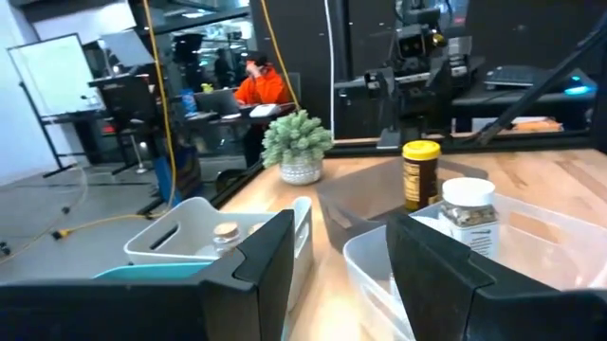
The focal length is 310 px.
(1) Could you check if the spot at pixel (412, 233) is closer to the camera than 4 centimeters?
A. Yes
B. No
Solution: B
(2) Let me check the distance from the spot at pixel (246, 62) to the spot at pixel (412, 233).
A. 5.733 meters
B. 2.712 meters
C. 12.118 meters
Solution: B
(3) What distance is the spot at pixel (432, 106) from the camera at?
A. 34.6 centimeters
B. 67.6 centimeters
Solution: B
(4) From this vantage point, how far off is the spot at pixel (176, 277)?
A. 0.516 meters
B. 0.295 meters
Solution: B
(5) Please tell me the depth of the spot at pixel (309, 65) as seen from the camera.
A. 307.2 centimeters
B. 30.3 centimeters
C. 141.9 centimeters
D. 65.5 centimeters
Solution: A
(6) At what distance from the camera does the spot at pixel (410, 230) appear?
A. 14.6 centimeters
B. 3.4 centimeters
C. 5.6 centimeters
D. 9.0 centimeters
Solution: D
